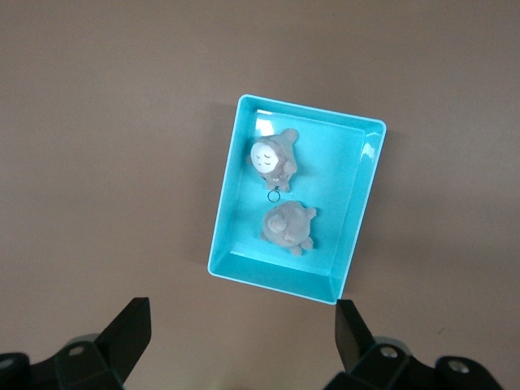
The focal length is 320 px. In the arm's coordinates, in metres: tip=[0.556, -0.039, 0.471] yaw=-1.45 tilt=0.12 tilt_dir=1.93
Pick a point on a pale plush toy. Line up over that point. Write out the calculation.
Pale plush toy: pixel (288, 221)
Where the gripper would land: (283, 205)
Error right in the picture ≈ 0.009 m
Error up in the picture ≈ -0.026 m
Picture right, in the arm's axes = (cos(yaw), sin(yaw)) = (cos(-1.45), sin(-1.45)) = (0.121, -0.993)
Picture up, in the arm's axes = (-sin(yaw), cos(yaw)) = (0.993, 0.121)
Move = error right * picture right + error up * picture up = 0.009 * (0.121, -0.993) + (-0.026) * (0.993, 0.121) = (-0.025, -0.012) m
Target = tip + move = (0.556, -0.039) + (-0.025, -0.012) = (0.531, -0.051) m
Length of the move = sqrt((-0.025)^2 + (-0.012)^2) = 0.028 m
Lined up before moving (within 0.02 m)? 0.028 >= 0.02, so no
